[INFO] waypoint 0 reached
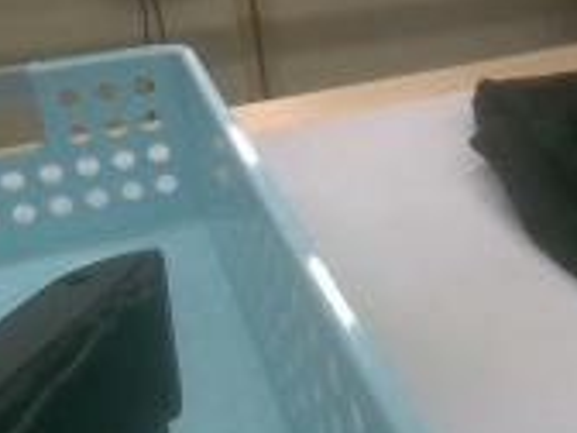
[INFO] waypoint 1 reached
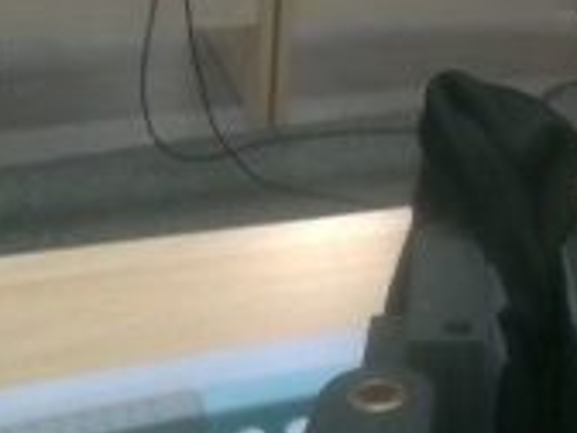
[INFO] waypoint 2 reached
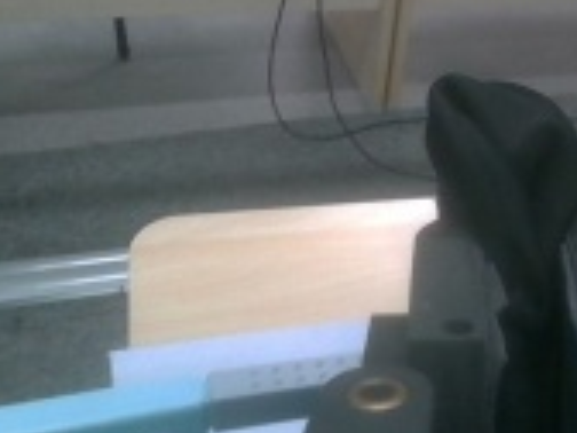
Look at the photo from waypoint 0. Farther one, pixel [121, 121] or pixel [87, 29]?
That would be pixel [87, 29].
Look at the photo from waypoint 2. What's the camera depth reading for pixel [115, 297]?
The depth is 123.1 cm.
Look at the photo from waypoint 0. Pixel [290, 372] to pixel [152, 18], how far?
Best guess: 134.8 cm.
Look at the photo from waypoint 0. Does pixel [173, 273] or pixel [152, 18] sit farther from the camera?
It would be pixel [152, 18].
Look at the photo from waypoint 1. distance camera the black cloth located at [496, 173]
9.6 cm from the camera.
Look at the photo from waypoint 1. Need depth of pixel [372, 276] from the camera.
It's about 40.7 cm away.
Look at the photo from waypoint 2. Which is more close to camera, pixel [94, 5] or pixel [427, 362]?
It looks like pixel [427, 362] is nearer.
